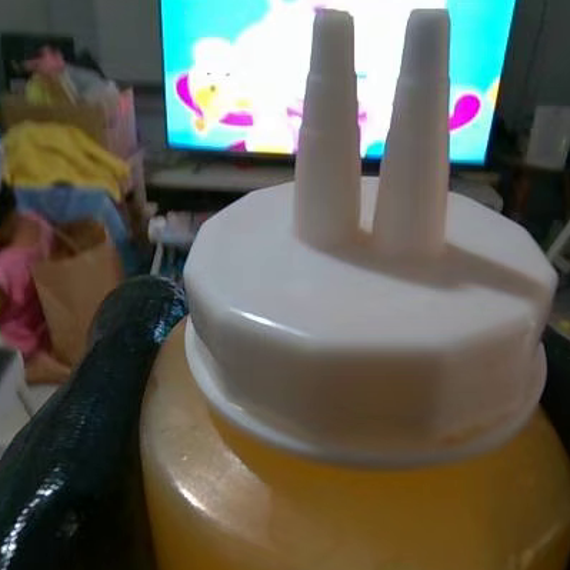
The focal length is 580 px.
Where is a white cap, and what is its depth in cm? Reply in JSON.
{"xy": [369, 360], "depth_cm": 5.4}
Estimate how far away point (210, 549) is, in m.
0.054
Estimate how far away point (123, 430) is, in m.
0.060
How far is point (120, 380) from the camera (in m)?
0.064
